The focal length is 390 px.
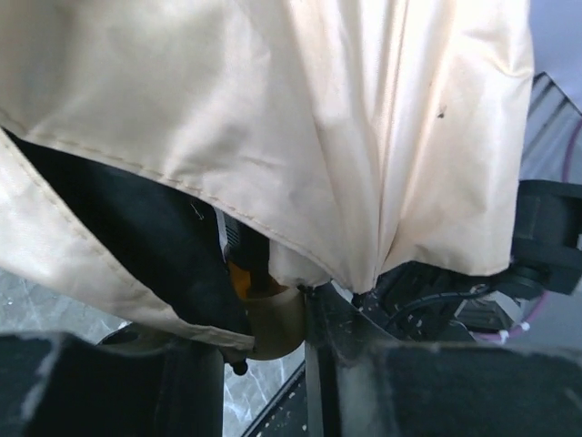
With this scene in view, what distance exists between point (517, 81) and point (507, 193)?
0.073 feet

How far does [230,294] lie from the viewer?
0.279 ft

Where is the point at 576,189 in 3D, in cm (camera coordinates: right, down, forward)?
(20.6, -2.1, 28.2)

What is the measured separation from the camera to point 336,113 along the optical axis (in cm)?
7.4

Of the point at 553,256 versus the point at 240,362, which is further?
the point at 553,256

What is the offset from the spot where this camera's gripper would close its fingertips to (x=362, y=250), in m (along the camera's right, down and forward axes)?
(0.022, -0.011, -0.065)

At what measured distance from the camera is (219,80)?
63 millimetres

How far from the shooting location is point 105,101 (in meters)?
0.06

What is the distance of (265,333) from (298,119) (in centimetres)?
6.6

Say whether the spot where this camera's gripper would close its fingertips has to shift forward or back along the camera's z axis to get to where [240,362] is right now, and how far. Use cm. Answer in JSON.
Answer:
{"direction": "back", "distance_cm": 4.7}

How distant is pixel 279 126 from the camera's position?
0.07 meters

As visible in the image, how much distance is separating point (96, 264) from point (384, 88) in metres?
0.06

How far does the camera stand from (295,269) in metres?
0.08

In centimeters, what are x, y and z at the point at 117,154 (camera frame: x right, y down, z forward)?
(-2.7, -1.0, 6.0)

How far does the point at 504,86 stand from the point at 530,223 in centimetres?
24.9

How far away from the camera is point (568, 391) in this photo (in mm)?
32

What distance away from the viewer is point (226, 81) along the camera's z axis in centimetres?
6.3

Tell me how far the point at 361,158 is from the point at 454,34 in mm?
33

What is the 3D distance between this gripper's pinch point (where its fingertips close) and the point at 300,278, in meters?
0.06

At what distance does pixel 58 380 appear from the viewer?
32 millimetres

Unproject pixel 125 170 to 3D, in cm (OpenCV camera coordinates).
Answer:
(-2.6, -0.8, 6.2)

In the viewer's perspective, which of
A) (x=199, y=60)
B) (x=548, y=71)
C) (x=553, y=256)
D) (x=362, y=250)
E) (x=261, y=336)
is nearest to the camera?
(x=199, y=60)

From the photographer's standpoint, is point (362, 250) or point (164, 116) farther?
point (362, 250)

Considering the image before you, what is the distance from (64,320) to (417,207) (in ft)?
1.00

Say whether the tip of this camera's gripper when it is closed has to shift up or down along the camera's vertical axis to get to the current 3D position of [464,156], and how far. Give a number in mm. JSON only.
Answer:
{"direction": "up", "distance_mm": 31}

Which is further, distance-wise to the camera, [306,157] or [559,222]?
[559,222]

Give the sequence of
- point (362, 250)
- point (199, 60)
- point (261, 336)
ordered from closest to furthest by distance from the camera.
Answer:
point (199, 60)
point (362, 250)
point (261, 336)
